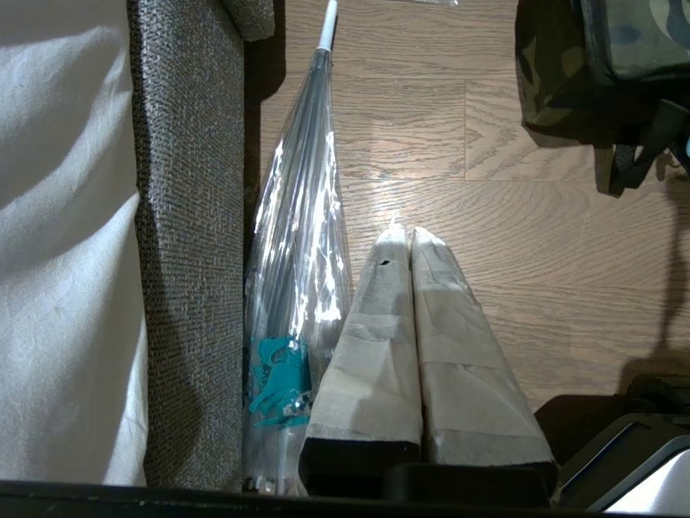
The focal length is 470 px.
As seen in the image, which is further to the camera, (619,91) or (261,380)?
(261,380)

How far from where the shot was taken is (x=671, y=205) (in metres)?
0.572

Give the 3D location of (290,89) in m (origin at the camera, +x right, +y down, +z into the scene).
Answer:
(-0.071, -0.220, 0.609)

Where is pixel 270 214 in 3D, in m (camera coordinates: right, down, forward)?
(-0.088, -0.053, 0.557)

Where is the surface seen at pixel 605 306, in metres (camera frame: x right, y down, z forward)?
(0.329, 0.060, 0.572)

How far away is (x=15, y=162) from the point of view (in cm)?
18.3

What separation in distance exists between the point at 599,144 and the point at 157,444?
1.925 ft

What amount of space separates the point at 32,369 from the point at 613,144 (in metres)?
0.635

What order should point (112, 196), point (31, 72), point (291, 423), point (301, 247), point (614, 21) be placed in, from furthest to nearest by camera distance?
point (301, 247) > point (291, 423) > point (614, 21) > point (112, 196) > point (31, 72)

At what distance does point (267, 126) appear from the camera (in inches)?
24.02

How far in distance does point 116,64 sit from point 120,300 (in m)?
0.128

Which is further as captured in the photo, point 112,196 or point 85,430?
point 112,196

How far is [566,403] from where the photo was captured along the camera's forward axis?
1.877 feet

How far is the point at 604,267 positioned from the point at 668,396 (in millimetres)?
164

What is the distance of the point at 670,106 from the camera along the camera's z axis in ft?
1.429

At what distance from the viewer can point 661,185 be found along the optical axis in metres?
0.574

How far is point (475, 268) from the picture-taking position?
58.2 centimetres

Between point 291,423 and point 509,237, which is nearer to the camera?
point 291,423

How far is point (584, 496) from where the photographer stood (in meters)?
0.356

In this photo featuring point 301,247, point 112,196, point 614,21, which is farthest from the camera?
point 301,247

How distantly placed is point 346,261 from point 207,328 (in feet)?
0.783

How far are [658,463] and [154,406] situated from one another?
35.1 cm

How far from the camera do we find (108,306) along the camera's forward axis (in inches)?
9.13
